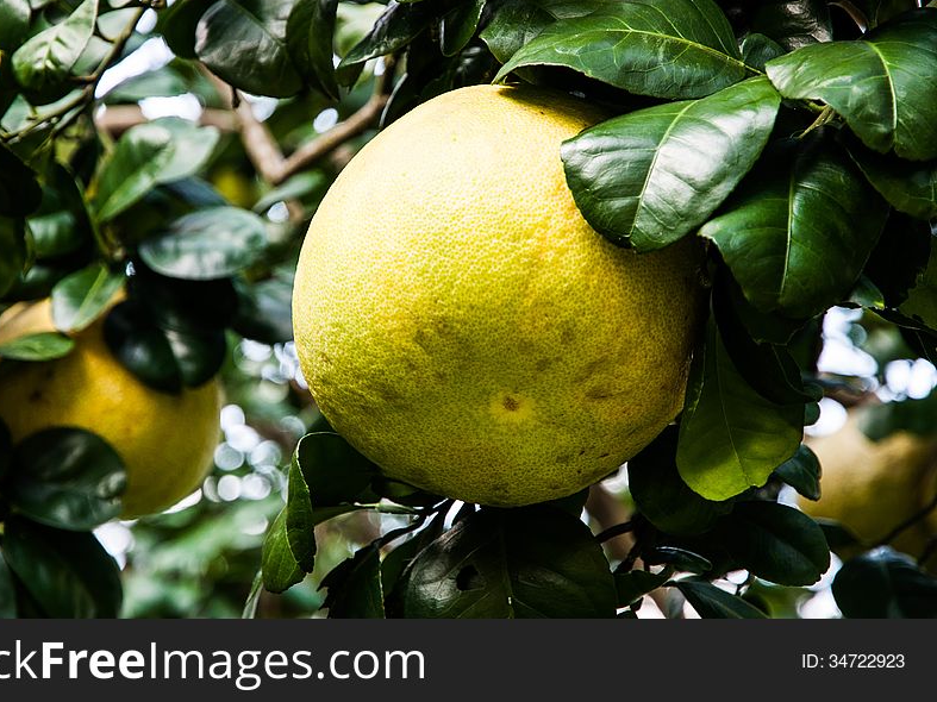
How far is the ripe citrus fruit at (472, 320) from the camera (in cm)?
87.8
